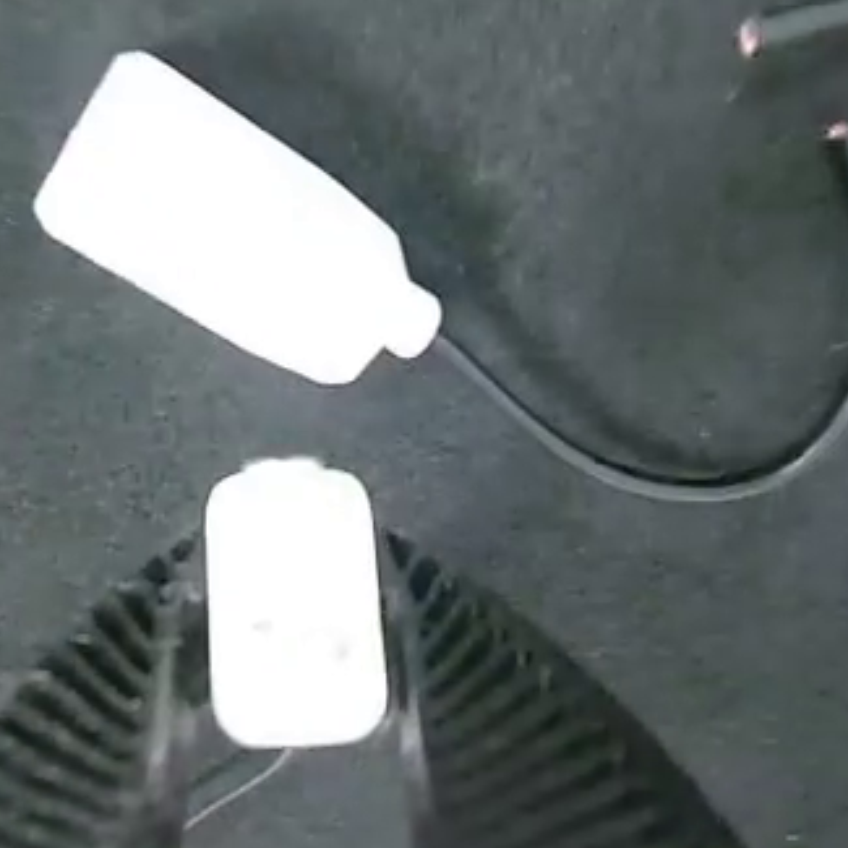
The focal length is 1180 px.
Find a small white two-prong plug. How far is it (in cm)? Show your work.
Position in the image: (293, 601)
Edges: (206, 606), (378, 599)
Size in pixels = √((378 − 206)² + (606 − 599)²) = 172 px
Physical size ≈ 1.7 cm
Distance = focal length × physical size / size in pixels = 1180 × 1.7 / 172 = 11.7 cm
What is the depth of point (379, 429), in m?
0.20
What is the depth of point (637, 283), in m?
0.18
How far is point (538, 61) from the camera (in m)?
0.17
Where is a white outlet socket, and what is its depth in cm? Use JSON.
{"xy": [236, 254], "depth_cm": 15.6}
